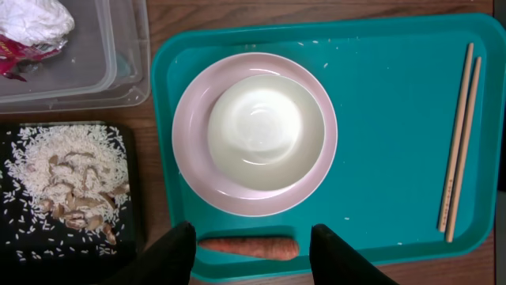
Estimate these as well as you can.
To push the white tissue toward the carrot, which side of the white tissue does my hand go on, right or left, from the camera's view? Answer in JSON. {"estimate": "left"}
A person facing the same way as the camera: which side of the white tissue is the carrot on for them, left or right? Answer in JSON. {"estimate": "right"}
